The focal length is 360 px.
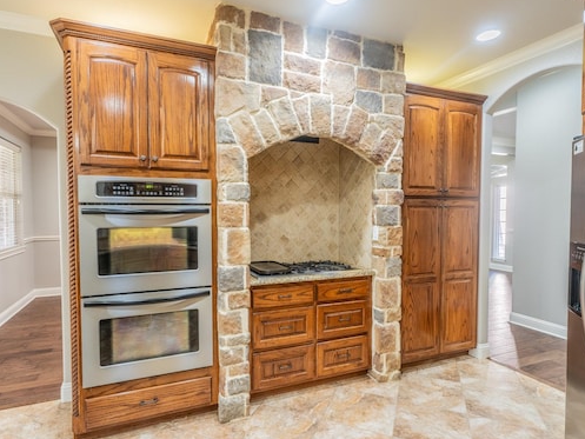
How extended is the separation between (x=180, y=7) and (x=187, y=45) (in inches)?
14.0

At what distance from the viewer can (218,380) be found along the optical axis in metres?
2.48

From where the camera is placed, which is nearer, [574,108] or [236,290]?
[236,290]

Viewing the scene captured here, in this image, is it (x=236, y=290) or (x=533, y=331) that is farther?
(x=533, y=331)

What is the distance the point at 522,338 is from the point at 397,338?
6.72 feet

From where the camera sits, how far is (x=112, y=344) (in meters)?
2.21

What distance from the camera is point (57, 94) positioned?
2575 millimetres

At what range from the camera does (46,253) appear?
594 centimetres

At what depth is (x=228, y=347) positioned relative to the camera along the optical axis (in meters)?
2.46

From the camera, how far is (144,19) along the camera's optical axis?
8.51 ft

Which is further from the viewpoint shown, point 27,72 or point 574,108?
point 574,108

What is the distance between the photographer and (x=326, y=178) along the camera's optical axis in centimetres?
352

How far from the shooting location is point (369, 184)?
3.12 metres

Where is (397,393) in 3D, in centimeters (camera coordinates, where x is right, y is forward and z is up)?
(83, 284, -139)

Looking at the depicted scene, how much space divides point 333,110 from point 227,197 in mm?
1067

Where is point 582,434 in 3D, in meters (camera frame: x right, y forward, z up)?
(1.23, 1.54, -0.91)

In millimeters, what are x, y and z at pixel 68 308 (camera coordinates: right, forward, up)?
(-1690, 2616, -677)

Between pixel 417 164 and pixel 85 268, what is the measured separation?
106 inches

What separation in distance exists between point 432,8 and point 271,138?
141 cm

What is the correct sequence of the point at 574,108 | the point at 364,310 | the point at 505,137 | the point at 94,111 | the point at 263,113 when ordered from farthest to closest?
the point at 505,137, the point at 574,108, the point at 364,310, the point at 263,113, the point at 94,111

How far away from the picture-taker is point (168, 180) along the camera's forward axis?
90.2 inches

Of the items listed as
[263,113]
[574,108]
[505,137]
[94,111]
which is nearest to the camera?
[94,111]

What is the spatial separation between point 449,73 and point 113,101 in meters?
3.21
